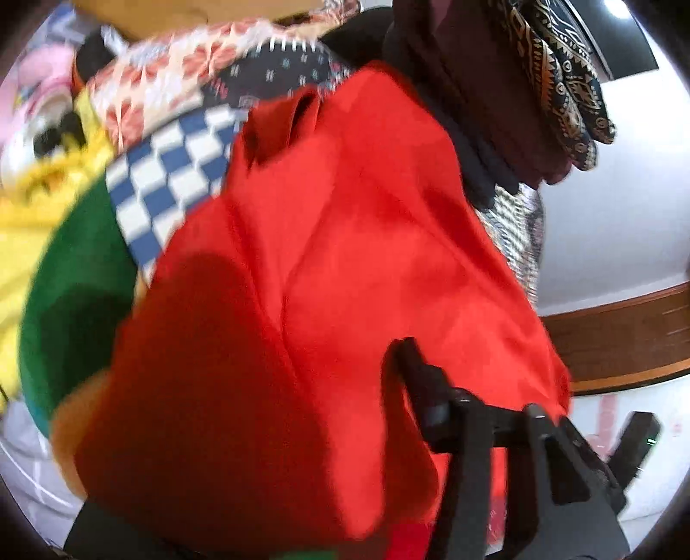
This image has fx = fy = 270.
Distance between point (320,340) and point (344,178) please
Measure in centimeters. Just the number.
9.0

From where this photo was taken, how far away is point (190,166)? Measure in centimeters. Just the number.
11.0

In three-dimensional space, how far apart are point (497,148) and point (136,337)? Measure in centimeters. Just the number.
33.1

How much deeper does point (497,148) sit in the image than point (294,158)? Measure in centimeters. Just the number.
10.7

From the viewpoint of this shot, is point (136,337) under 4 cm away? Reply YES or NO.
NO

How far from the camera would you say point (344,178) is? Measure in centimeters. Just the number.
14.4

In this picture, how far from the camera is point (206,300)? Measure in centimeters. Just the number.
8.8

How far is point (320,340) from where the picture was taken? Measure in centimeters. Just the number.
11.5

